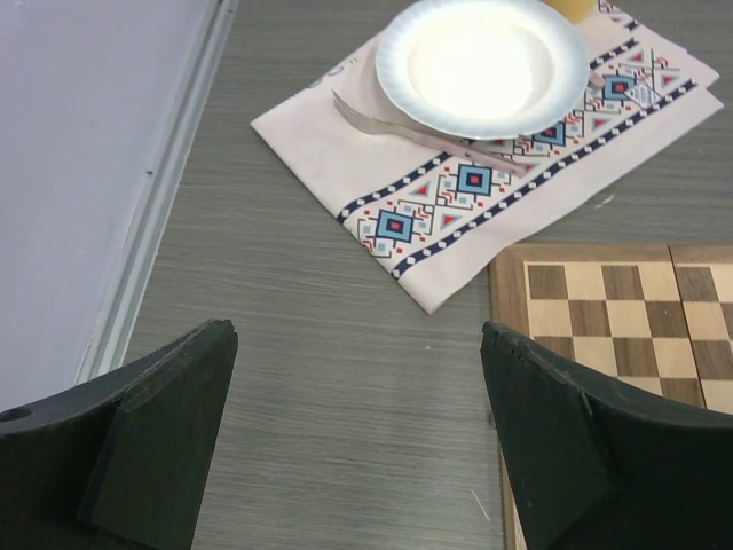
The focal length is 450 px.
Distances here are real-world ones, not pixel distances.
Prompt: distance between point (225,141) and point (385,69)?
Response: 0.184 metres

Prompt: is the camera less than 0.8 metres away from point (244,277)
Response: yes

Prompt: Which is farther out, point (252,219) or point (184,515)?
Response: point (252,219)

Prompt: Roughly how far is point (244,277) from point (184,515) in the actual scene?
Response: 0.323 metres

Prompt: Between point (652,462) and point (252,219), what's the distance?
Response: 0.416 metres

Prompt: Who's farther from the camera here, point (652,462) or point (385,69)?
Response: point (385,69)

